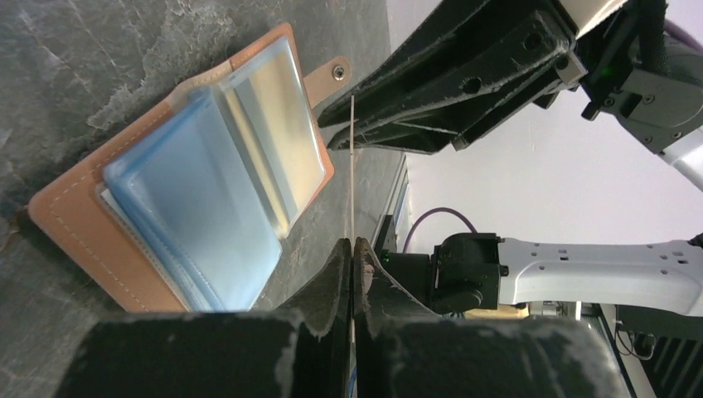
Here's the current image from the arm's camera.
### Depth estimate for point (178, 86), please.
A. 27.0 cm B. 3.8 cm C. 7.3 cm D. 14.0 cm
D

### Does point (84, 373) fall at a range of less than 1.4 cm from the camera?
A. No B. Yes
A

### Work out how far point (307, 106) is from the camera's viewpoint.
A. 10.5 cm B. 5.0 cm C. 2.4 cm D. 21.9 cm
D

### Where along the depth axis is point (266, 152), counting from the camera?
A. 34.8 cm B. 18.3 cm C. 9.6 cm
B

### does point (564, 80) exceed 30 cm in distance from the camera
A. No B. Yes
A

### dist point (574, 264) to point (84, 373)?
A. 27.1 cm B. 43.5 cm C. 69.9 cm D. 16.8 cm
B

